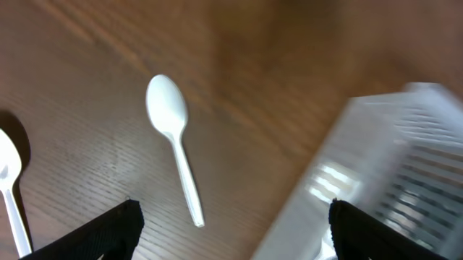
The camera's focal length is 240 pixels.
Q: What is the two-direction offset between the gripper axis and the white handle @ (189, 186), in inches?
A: Left by 1.9 inches, down by 3.8 inches.
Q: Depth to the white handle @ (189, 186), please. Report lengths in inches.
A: Roughly 10.1 inches.
